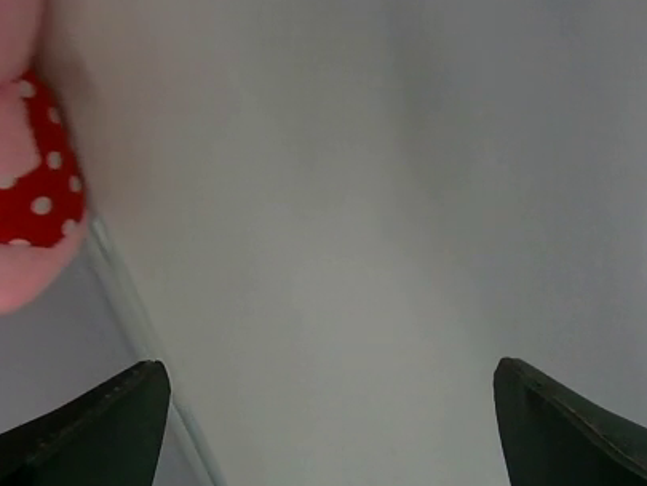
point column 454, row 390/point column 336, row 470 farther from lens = point column 336, row 470
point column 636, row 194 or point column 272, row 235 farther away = point column 272, row 235
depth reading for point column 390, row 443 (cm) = 28
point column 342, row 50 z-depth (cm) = 22
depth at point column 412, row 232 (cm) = 24
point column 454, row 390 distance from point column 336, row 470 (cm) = 9
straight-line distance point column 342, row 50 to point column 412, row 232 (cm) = 7
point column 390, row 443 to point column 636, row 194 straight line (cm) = 15
